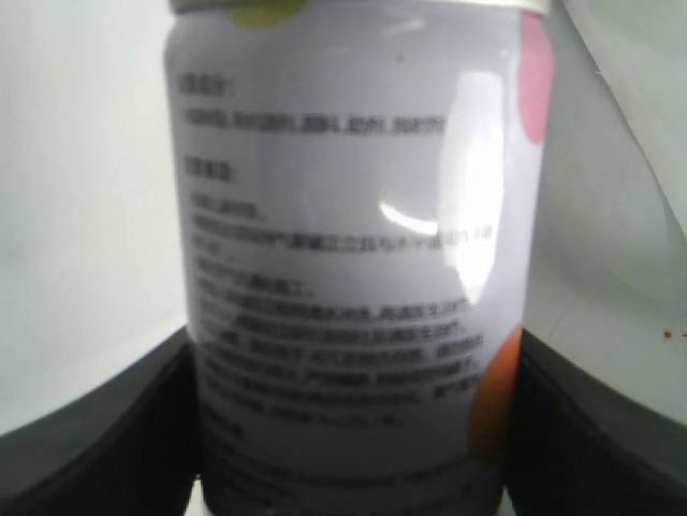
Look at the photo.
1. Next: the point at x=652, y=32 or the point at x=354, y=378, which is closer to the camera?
point at x=354, y=378
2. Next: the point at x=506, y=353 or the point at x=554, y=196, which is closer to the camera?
point at x=506, y=353
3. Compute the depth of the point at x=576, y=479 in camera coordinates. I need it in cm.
8.1
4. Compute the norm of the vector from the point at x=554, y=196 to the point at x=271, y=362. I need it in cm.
70.6
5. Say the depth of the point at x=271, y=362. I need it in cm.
7.6
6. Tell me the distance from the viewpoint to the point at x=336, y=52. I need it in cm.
6.3
